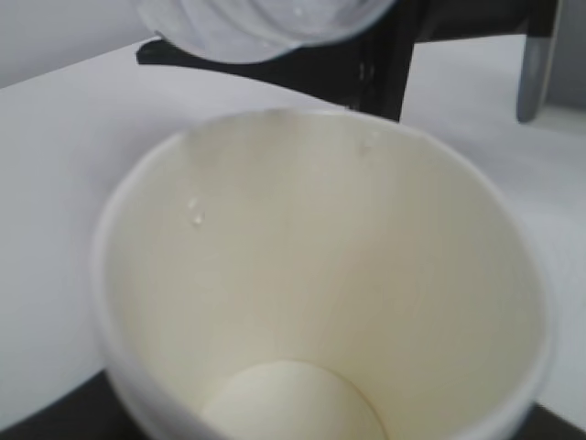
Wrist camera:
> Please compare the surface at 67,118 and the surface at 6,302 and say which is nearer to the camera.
The closer one is the surface at 6,302.
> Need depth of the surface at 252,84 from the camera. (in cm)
Estimated at 34.9 cm.
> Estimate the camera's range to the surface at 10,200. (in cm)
I'd say 24.6 cm.
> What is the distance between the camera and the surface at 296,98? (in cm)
Around 33.2 cm.
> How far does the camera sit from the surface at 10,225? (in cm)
Somewhere near 23.2 cm.
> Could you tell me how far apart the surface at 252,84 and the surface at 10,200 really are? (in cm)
I get 18.3 cm.
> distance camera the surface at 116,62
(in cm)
Around 37.5 cm.
